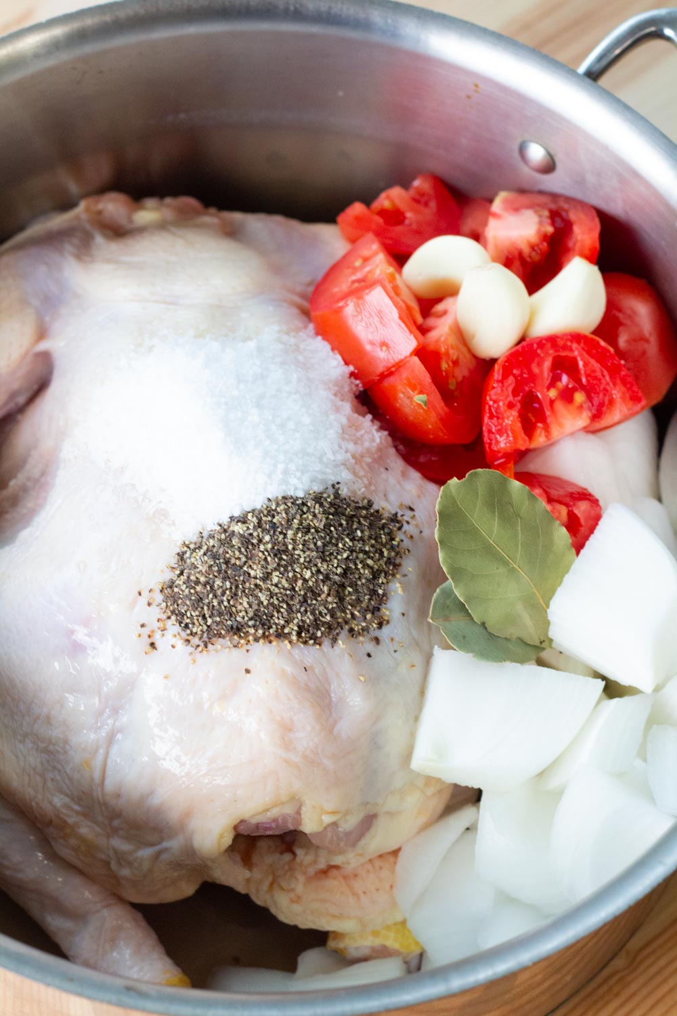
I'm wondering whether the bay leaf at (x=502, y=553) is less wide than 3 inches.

Yes

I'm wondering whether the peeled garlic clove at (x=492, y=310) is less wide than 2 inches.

Yes

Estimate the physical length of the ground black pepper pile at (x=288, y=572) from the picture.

2.8 inches

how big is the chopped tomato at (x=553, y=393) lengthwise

1.9 inches

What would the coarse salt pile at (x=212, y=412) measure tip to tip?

4.1 inches

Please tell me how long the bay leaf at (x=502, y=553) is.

2.1 inches

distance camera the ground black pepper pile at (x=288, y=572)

15.6 inches

